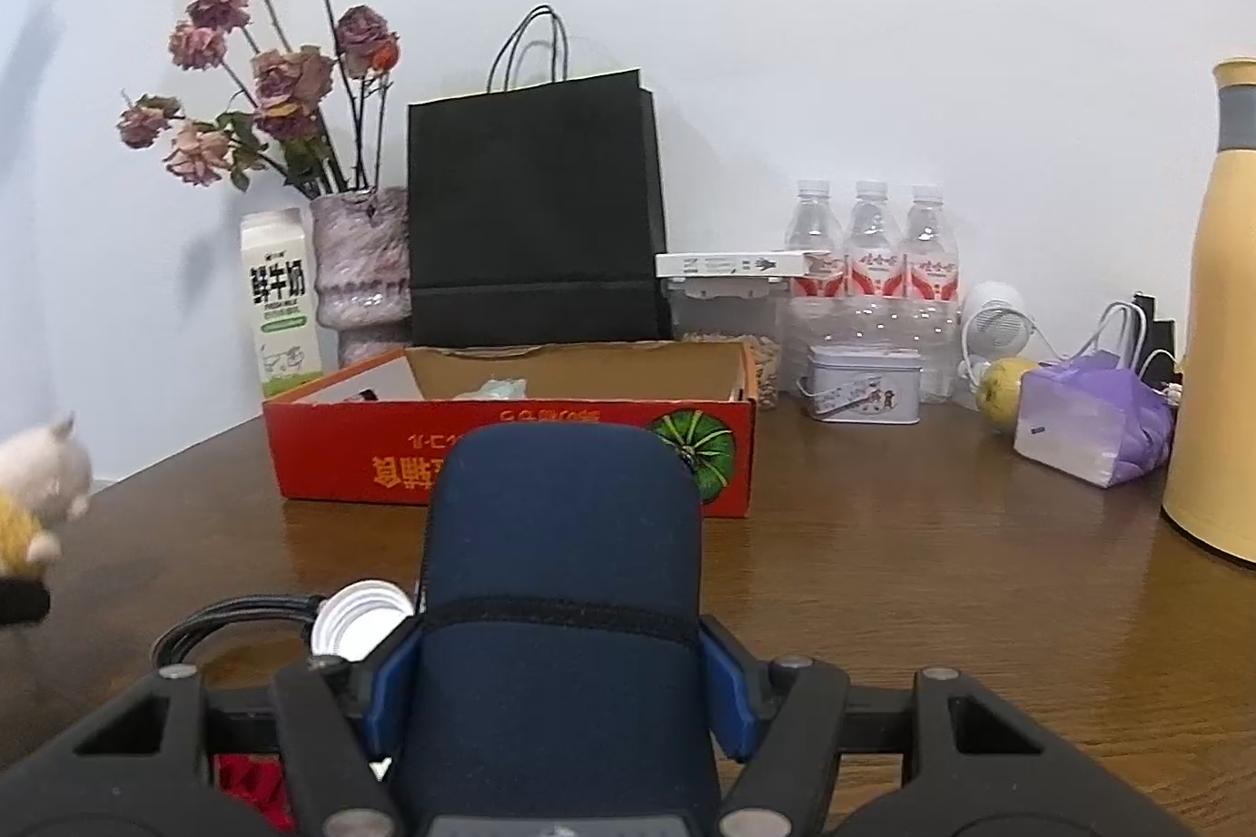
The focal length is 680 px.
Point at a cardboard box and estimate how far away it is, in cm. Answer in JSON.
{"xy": [369, 432], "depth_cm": 42.3}
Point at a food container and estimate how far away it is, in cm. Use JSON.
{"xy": [854, 383], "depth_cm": 55.7}
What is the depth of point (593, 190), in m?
0.59
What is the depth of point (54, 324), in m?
0.99
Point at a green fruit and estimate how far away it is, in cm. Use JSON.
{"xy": [702, 440], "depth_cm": 37.4}
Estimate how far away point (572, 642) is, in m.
0.12
